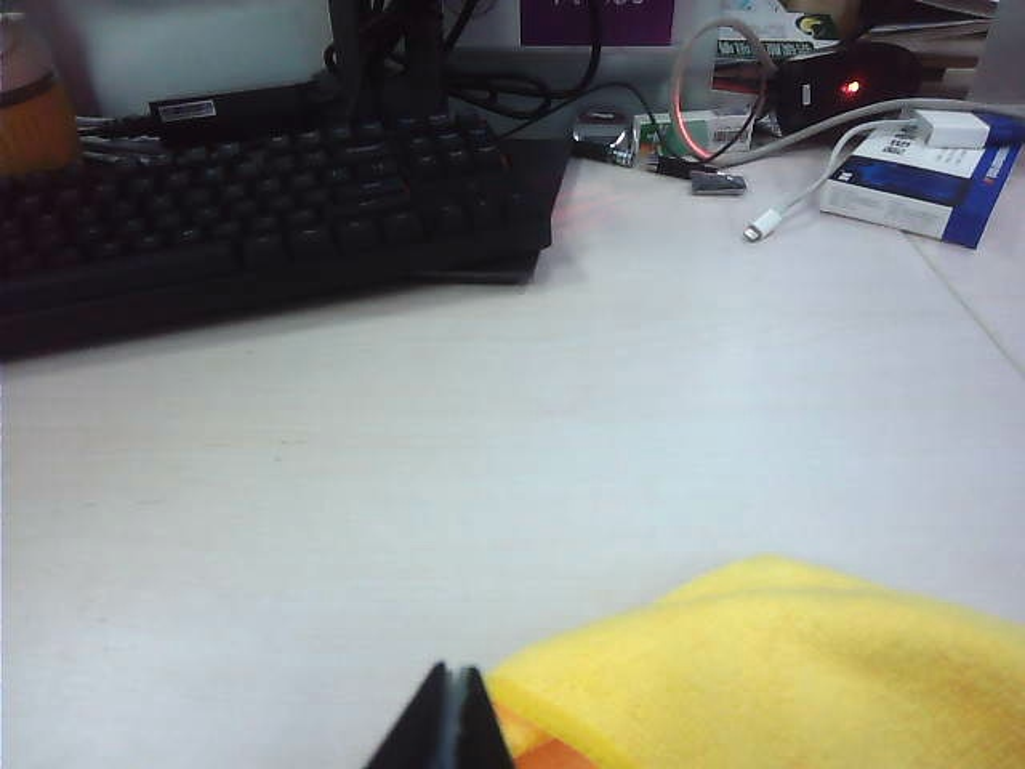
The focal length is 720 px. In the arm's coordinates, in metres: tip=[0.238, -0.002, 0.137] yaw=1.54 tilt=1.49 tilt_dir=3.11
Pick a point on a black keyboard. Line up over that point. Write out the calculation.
Black keyboard: pixel (242, 210)
Going straight down, the gripper lands: below the picture
Error right in the picture ≈ -0.149 m
Error up in the picture ≈ 0.323 m
Picture right, in the arm's axes = (cos(yaw), sin(yaw)) = (cos(1.54), sin(1.54)) = (0.031, 1.000)
Picture up, in the arm's axes = (-sin(yaw), cos(yaw)) = (-1.000, 0.031)
Move = error right × picture right + error up × picture up = -0.149 × (0.031, 1.000) + 0.323 × (-1.000, 0.031) = (-0.328, -0.139) m
Goal = tip + move = (0.238, -0.002) + (-0.328, -0.139) = (-0.090, -0.141) m
Distance to move = √((-0.328)² + (-0.139)²) = 0.356 m
Already lined up (within 0.02 m)? 0.356 ≥ 0.02, so no
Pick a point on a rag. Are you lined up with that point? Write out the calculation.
Rag: pixel (785, 665)
Going straight down, the gripper lands: below the picture
Error right in the picture ≈ 0.078 m
Error up in the picture ≈ 0.070 m
Picture right, in the arm's axes = (cos(yaw), sin(yaw)) = (cos(1.54), sin(1.54)) = (0.031, 1.000)
Picture up, in the arm's axes = (-sin(yaw), cos(yaw)) = (-1.000, 0.031)
Move = error right × picture right + error up × picture up = 0.078 × (0.031, 1.000) + 0.070 × (-1.000, 0.031) = (-0.068, 0.080) m
Goal = tip + move = (0.238, -0.002) + (-0.068, 0.080) = (0.170, 0.078) m
Distance to move = √((-0.068)² + 0.080²) = 0.105 m
Lined up (within 0.02 m)? 0.105 ≥ 0.02, so no
